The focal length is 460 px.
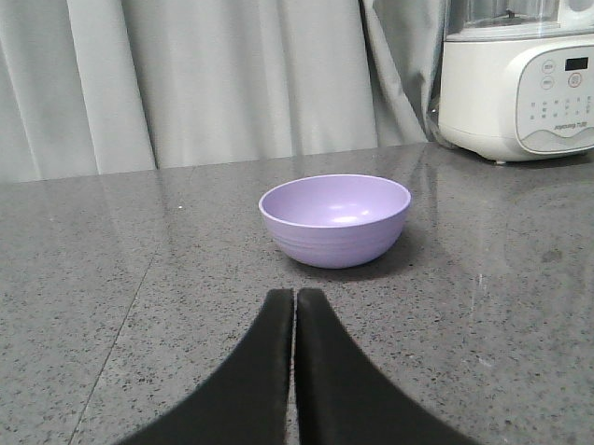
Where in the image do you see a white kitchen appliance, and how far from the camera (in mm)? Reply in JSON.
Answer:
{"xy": [521, 76], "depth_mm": 576}

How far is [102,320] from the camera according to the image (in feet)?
1.23

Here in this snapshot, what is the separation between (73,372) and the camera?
31.9cm

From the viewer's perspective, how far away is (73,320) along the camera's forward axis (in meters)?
0.38

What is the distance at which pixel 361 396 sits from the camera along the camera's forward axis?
0.244 feet

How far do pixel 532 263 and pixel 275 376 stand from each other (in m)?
0.38

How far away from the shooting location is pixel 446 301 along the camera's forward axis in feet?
1.18

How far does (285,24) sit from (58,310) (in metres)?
0.56

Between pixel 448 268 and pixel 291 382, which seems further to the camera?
pixel 448 268

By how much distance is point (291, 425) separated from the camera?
0.26m

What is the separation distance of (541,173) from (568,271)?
0.27 meters

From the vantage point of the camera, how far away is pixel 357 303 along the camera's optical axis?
14.41 inches

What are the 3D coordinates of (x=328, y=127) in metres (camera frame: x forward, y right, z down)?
(0.806, 0.054, -0.165)

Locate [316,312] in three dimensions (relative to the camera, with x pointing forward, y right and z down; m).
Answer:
(0.104, 0.004, 0.020)

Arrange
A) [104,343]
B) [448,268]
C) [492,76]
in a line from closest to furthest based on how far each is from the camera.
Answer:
[104,343], [448,268], [492,76]

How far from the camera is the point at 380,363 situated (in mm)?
302

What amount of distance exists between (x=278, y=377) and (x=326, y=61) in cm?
74.3

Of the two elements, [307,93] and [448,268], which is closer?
[448,268]
